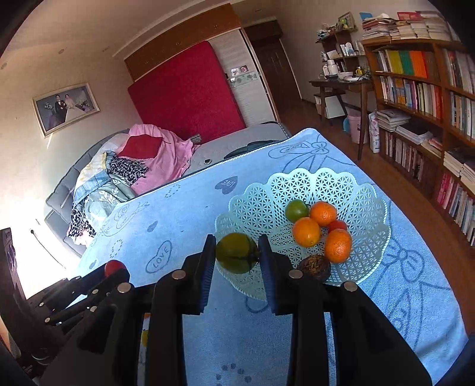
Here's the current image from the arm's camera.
If the picture were gradually cropped from its left side, which of the dark round fruit located at (236, 251) or the small red tomato located at (337, 224) would survive longer?
The small red tomato.
With equal real widths, which would appear narrower in the image: the small red tomato located at (337, 224) or the dark round fruit located at (236, 251)?
The small red tomato.
Which direction, left or right in the image, do you nudge the dark round fruit located at (236, 251) to move it nearer the small red tomato located at (337, 224)?
Right.
